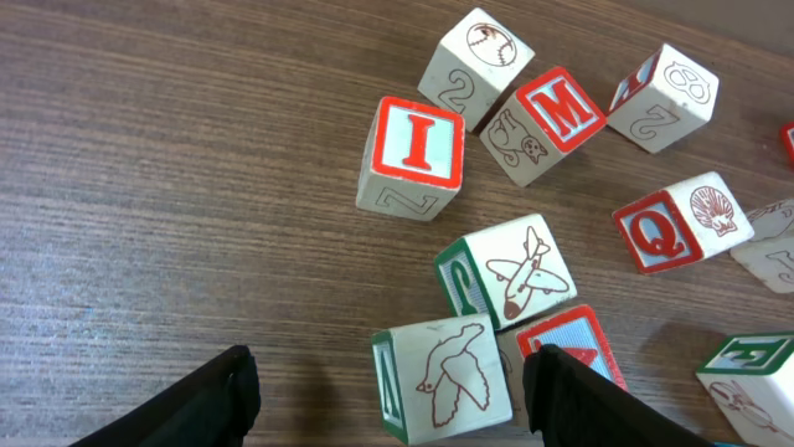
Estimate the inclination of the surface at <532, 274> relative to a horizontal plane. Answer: 1°
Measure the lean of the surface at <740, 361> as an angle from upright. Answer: 2°
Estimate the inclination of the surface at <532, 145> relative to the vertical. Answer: 1°
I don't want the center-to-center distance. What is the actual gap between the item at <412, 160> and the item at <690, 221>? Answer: 8 cm
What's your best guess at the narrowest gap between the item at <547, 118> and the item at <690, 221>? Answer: 3 cm
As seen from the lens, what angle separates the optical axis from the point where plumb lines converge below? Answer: 24°
